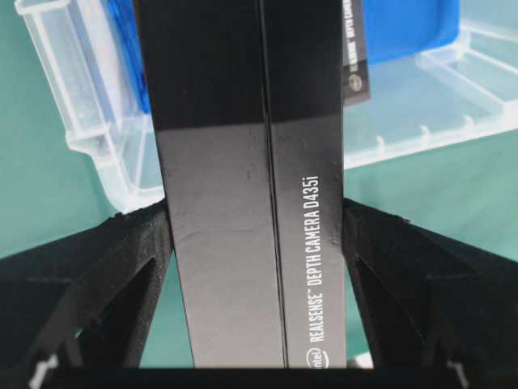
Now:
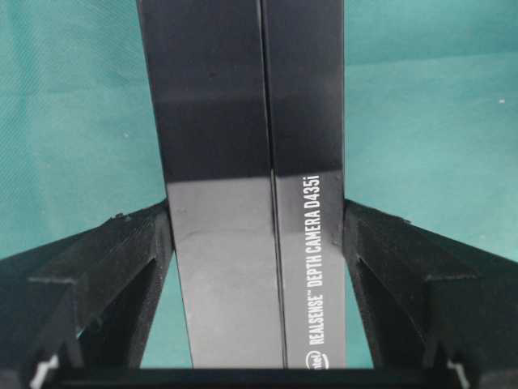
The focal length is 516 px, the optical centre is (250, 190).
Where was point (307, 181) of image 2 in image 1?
moved
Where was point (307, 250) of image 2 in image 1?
moved
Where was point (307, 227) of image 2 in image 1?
moved
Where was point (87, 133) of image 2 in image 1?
hidden
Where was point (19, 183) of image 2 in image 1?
hidden
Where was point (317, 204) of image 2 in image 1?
moved
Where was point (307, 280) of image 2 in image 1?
moved
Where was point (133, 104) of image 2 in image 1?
hidden
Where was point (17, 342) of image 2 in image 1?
on the gripper
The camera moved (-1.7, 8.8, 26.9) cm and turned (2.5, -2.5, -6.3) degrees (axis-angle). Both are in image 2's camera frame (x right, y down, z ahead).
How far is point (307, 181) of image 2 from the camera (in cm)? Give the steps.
Same point in image 1: it moved, so can't triangulate
Depth ~ 15.5 cm
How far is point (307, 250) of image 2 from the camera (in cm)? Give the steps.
Same point in image 1: it moved, so can't triangulate
Depth ~ 16.2 cm
